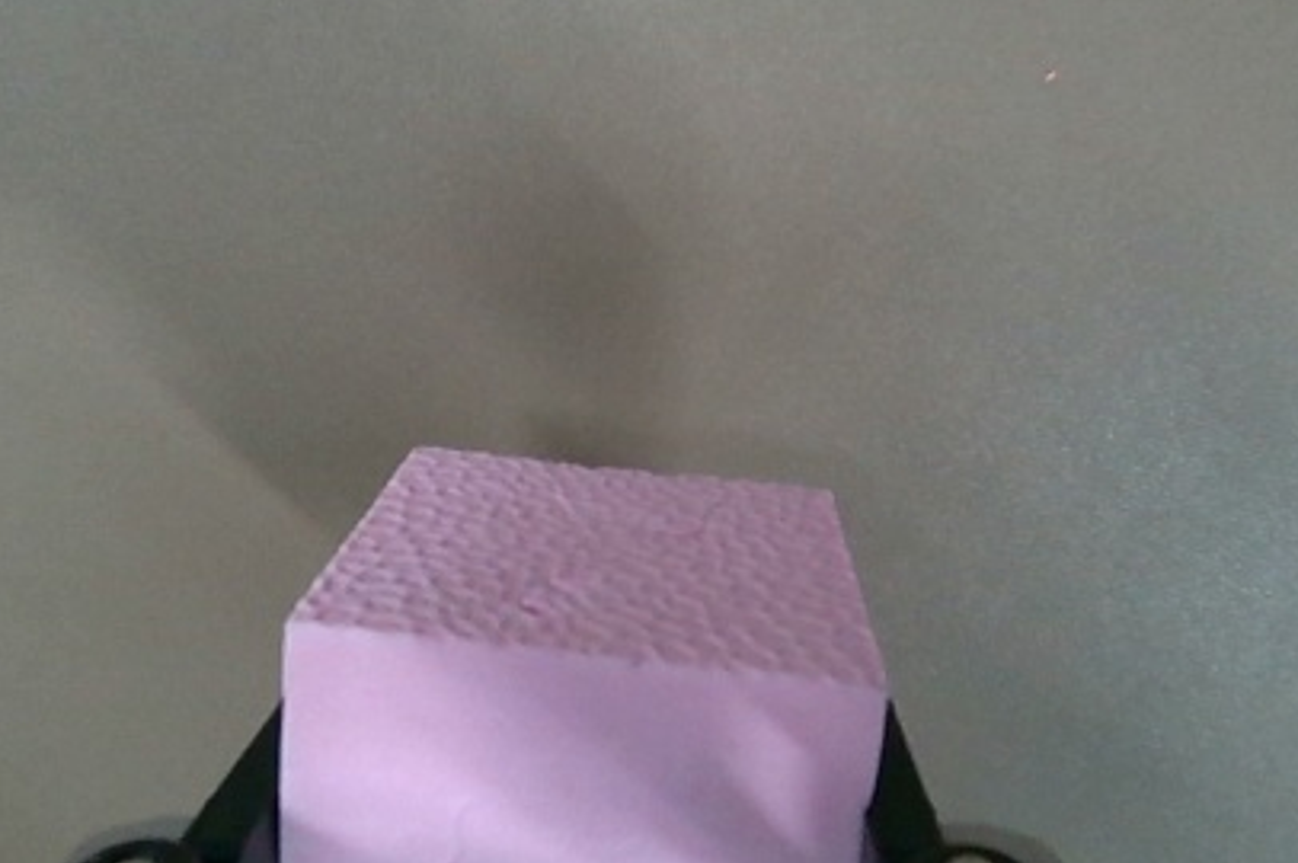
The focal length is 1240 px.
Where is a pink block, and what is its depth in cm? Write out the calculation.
Location: (583, 695)
Edge pixels: (282, 764), (871, 770)
Size in pixels = √((871 - 282)² + (770 - 764)²) = 589 px
Actual size ≈ 6.0 cm
Distance from the camera = focal length · actual size / size in pixels = 1240 · 6.0 / 589 = 12.6 cm
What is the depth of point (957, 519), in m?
0.236
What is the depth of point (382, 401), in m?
0.235
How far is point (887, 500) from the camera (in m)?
0.236
